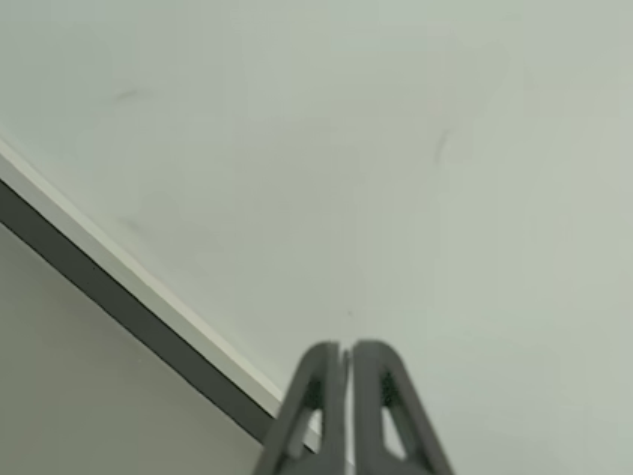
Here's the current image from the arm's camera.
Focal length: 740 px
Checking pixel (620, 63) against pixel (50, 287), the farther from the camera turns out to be pixel (50, 287).
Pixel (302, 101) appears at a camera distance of 61.9 cm.
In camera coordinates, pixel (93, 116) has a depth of 66.0 cm.
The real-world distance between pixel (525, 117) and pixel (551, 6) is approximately 8.5 cm.
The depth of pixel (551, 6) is 55.4 cm.
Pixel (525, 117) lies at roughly 59.4 cm from the camera.
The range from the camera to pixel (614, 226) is 62.2 cm.
